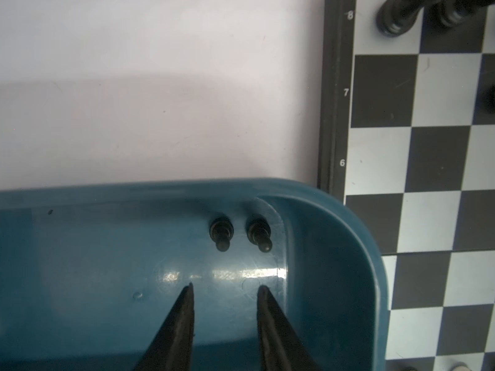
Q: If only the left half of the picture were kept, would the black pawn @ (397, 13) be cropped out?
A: Yes
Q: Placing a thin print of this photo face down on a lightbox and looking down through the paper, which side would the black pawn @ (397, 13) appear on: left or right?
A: Left
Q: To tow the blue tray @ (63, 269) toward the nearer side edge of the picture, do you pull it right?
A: No
